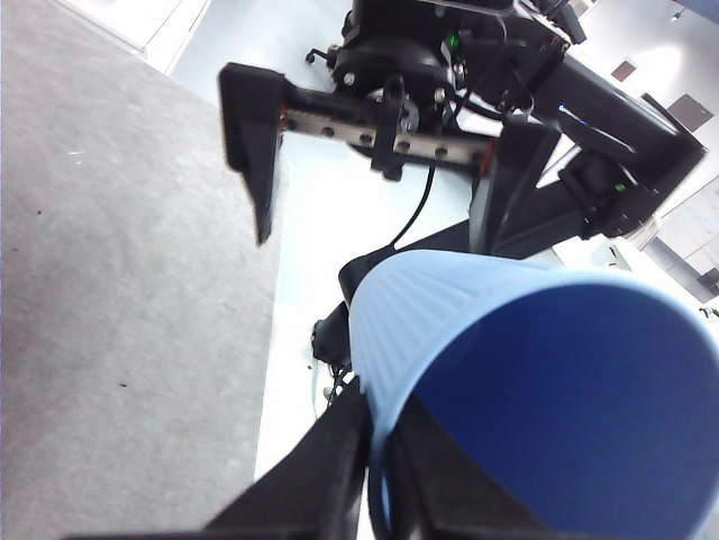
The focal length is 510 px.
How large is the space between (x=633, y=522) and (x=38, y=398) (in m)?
0.397

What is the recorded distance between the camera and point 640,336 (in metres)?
0.136

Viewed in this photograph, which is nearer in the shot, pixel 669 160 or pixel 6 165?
pixel 669 160

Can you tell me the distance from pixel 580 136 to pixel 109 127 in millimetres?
536

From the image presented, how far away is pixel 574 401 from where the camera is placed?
6.08 inches

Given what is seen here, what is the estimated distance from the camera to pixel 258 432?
0.475 metres

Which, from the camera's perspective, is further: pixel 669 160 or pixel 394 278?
pixel 669 160

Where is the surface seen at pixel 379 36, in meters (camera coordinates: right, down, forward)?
(0.002, -0.114, 0.251)

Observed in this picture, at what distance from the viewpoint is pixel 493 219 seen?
0.252 meters

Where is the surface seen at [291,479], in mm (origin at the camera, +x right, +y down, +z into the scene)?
(-13, 33, 79)

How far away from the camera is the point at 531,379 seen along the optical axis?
17.2cm

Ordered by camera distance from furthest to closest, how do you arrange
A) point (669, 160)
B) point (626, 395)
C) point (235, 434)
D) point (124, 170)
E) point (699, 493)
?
point (124, 170) → point (235, 434) → point (669, 160) → point (626, 395) → point (699, 493)

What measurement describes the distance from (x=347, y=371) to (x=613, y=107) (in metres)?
0.376

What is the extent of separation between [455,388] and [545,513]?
57 mm

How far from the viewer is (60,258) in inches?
18.25

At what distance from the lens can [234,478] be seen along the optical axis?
431 mm

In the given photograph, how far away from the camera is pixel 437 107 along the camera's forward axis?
250 mm

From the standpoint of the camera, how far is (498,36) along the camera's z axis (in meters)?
0.295

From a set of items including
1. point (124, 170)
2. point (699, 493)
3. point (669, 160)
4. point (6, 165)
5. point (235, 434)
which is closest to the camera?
point (699, 493)

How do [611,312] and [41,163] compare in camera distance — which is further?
[41,163]

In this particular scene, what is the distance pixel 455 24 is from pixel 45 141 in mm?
478

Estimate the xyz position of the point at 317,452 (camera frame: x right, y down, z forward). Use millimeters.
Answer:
(-10, 31, 88)

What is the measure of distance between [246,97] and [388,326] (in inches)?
6.19
